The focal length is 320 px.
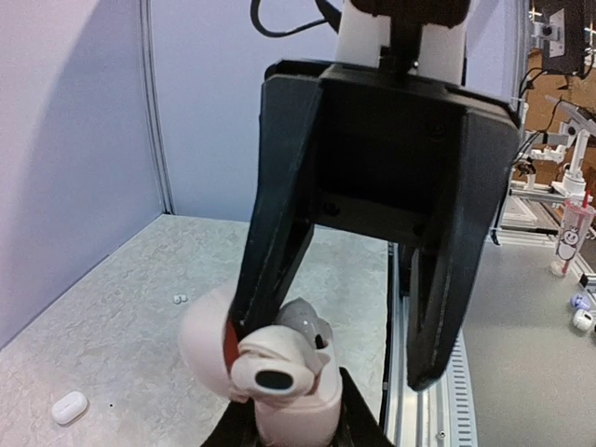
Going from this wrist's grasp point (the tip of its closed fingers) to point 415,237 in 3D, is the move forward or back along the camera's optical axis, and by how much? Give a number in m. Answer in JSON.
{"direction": "forward", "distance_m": 0.032}

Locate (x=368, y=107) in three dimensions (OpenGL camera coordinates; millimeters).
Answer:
(24, 37, -99)

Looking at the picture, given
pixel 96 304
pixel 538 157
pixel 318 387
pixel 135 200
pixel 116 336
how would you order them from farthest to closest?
1. pixel 538 157
2. pixel 135 200
3. pixel 96 304
4. pixel 116 336
5. pixel 318 387

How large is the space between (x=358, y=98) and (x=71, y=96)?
2.572 ft

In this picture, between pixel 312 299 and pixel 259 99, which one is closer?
pixel 312 299

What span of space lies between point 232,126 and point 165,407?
2.371ft

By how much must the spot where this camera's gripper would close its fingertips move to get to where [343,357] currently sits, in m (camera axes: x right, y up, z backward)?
(0.075, -0.167, -0.376)

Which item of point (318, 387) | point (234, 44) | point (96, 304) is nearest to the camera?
point (318, 387)

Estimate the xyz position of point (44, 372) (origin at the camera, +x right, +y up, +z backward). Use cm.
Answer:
(-44.5, -27.2, -39.2)

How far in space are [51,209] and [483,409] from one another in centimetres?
91.3

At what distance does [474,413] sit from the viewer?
0.341 meters

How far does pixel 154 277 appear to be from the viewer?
2.195ft

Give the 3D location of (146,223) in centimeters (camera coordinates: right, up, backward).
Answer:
(-47.6, -1.5, -93.9)

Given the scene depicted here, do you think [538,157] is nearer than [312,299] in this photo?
No

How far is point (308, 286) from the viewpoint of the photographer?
636 mm

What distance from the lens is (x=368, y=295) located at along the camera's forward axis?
0.602 metres

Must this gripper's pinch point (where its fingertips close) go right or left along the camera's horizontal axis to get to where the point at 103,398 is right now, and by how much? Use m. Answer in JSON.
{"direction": "left", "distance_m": 0.297}

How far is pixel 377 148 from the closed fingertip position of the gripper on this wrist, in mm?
87

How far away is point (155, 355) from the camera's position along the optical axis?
0.467 meters

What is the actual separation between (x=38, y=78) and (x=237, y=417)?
2.542ft

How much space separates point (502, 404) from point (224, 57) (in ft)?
3.198

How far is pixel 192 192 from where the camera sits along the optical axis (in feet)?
3.275

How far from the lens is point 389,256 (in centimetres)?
72.3

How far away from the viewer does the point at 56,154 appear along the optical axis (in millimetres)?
576

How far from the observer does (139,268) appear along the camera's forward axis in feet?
2.288

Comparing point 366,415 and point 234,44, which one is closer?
point 366,415

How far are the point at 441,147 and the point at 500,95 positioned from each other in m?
0.766
